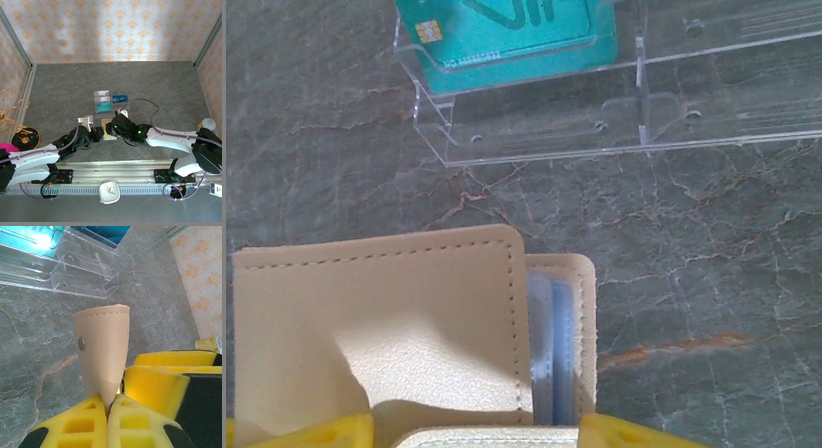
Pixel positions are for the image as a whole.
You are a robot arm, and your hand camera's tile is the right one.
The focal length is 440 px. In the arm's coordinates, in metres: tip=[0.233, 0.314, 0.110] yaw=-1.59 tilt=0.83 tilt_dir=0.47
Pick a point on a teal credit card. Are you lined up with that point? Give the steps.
Teal credit card: pixel (506, 36)
Spot straight below the gripper: (477, 434)
Gap right in the picture: about -0.013 m (measured parallel to the ground, though from here the point appears right of the landing spot)
Gap up in the picture: about 0.148 m
Picture right, in the arm's axes = (cos(yaw), sin(yaw)) = (cos(-1.59), sin(-1.59)) = (-0.019, -1.000)
Picture up, in the arm's axes = (-sin(yaw), cos(yaw)) = (1.000, -0.019)
Move = gap right * picture right + gap up * picture up = -0.013 * (-0.019, -1.000) + 0.148 * (1.000, -0.019) = (0.148, 0.010) m
Target = tip + move = (0.233, 0.314) + (0.148, 0.010) = (0.381, 0.324) m
Length of the move = sqrt(0.148^2 + 0.010^2) = 0.148 m
Lined up (within 0.02 m)? 0.148 >= 0.02, so no
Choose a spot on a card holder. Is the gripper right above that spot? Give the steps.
Card holder: pixel (381, 329)
Spot straight below the gripper: (477, 434)
Gap right in the picture: about -0.014 m
Gap up in the picture: about 0.021 m
Picture right, in the arm's axes = (cos(yaw), sin(yaw)) = (cos(-1.59), sin(-1.59)) = (-0.019, -1.000)
Picture up, in the arm's axes = (-sin(yaw), cos(yaw)) = (1.000, -0.019)
Move = gap right * picture right + gap up * picture up = -0.014 * (-0.019, -1.000) + 0.021 * (1.000, -0.019) = (0.021, 0.014) m
Target = tip + move = (0.233, 0.314) + (0.021, 0.014) = (0.254, 0.328) m
Length of the move = sqrt(0.021^2 + 0.014^2) = 0.025 m
Lined up (within 0.02 m)? 0.025 >= 0.02, so no
